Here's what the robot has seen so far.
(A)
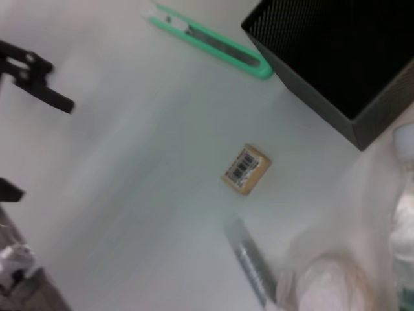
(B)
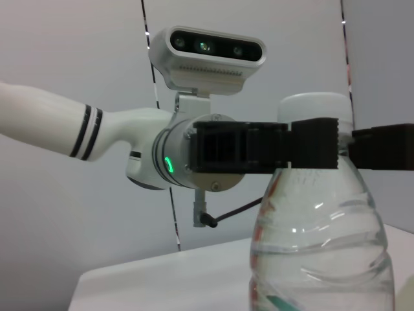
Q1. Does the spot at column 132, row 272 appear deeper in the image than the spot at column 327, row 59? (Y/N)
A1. N.

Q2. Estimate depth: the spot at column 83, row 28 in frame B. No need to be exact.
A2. Roughly 76 cm from the viewpoint.

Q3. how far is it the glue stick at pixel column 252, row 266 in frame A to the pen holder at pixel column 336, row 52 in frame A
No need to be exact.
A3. 16 cm

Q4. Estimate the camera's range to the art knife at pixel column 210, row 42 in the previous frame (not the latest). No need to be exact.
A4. I'd say 32 cm.

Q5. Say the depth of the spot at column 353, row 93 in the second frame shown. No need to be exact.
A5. The camera is 84 cm from the spot at column 353, row 93 in the second frame shown.

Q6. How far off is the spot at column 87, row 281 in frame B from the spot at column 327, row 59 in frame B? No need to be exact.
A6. Around 64 cm, point to point.

